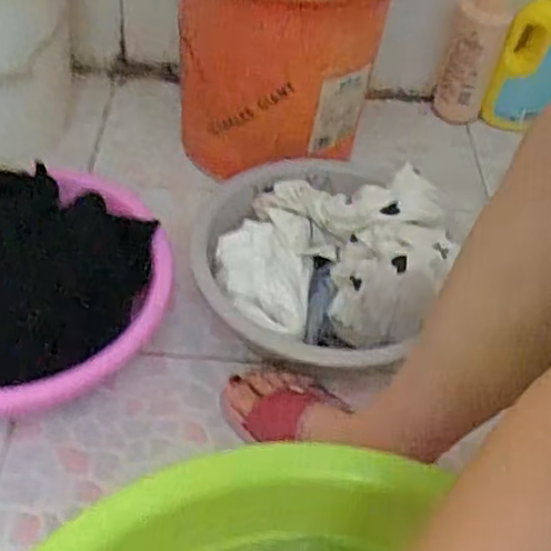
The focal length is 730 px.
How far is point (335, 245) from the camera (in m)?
0.778
